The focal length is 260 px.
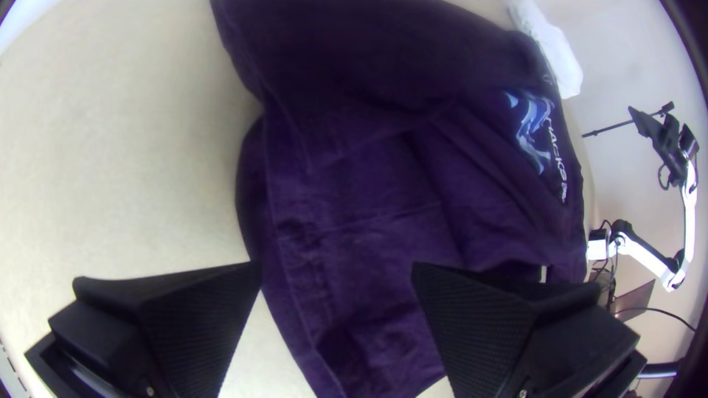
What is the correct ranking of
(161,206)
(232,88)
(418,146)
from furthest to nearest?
(418,146) > (232,88) > (161,206)

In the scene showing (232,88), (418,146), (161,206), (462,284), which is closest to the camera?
(462,284)

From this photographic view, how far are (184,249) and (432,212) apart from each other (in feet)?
0.484

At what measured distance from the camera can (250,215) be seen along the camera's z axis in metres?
0.125

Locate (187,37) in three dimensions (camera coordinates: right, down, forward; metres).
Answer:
(-0.100, -0.112, 0.122)

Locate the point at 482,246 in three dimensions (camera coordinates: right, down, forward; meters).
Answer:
(0.111, 0.032, 0.168)

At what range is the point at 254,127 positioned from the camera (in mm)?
133

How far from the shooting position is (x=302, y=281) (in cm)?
12.0

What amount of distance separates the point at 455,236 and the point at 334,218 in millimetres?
97

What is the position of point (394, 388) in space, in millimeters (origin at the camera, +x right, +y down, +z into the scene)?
(38, 122, 133)

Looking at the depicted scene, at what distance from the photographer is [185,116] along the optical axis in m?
0.120

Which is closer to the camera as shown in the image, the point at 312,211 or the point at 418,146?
the point at 312,211

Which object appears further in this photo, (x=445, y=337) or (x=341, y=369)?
(x=341, y=369)

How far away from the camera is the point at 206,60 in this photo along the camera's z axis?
127 mm

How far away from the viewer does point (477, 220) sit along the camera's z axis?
170 mm

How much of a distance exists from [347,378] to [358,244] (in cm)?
7.9

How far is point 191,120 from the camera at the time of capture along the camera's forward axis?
0.397ft

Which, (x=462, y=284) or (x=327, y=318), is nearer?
(x=462, y=284)

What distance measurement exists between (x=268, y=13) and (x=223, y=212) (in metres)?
0.131

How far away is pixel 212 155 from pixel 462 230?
0.172 meters

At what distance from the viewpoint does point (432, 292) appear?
0.291 feet

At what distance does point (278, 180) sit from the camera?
0.125 m

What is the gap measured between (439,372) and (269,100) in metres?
0.211
